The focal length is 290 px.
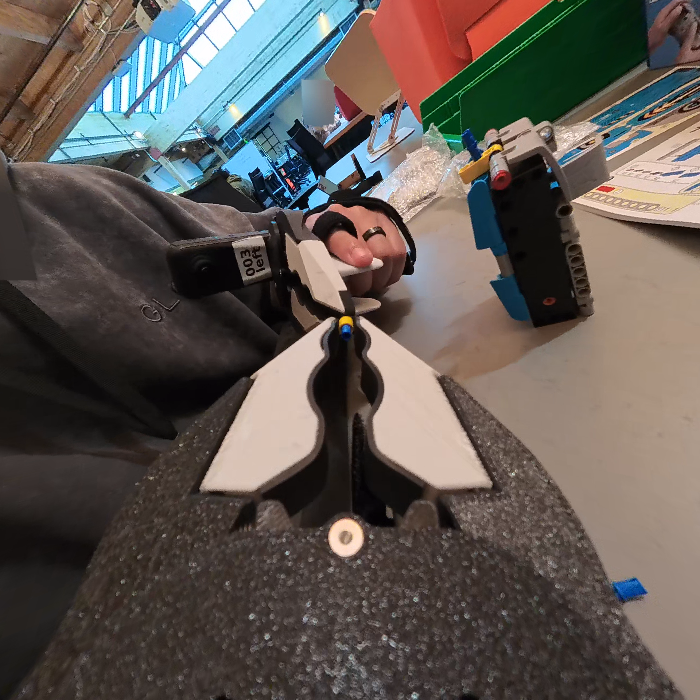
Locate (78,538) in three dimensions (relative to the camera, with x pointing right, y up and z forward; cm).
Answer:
(-18.2, -12.6, 19.7)

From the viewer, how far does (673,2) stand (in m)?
0.30

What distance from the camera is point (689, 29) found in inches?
11.92

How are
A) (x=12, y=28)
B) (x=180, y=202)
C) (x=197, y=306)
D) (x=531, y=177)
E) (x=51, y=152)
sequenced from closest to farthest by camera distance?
(x=531, y=177)
(x=197, y=306)
(x=180, y=202)
(x=12, y=28)
(x=51, y=152)

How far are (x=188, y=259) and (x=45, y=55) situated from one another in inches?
229.24

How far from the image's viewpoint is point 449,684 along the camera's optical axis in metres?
0.04

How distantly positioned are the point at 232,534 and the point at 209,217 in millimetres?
406

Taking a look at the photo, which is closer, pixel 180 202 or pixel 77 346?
pixel 77 346

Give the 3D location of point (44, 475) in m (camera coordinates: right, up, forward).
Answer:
(-0.201, -0.083, 0.193)

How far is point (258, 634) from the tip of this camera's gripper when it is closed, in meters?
0.12

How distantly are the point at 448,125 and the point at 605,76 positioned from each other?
0.770ft

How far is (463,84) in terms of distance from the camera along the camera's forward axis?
532mm

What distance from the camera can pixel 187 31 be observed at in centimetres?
440.9

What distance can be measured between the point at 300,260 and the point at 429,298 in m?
0.16

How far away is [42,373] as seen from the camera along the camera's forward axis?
0.697ft

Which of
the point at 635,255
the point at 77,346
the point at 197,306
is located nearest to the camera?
the point at 635,255

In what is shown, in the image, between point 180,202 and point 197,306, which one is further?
point 180,202

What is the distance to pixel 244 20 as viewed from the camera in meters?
4.70

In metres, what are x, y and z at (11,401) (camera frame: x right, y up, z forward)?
(-0.228, -0.035, 0.198)

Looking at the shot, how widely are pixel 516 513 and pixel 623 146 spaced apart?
402mm

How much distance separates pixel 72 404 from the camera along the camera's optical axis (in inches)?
8.70

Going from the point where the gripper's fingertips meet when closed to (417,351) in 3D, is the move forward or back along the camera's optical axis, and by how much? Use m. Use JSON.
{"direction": "forward", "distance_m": 0.105}

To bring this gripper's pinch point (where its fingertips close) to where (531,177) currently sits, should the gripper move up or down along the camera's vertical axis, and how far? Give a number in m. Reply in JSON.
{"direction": "up", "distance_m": 0.069}

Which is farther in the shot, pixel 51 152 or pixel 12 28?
pixel 51 152

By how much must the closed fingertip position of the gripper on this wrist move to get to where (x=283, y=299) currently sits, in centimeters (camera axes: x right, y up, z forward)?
(-5.7, 2.8, 10.1)

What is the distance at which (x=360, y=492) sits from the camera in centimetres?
19.3

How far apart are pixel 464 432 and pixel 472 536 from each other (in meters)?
0.03
